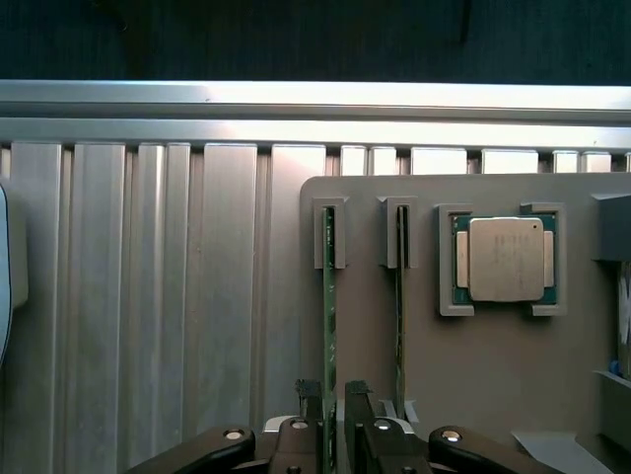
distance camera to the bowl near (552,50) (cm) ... Not in frame.
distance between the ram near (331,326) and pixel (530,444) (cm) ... 12.3
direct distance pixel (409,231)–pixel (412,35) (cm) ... 105.9
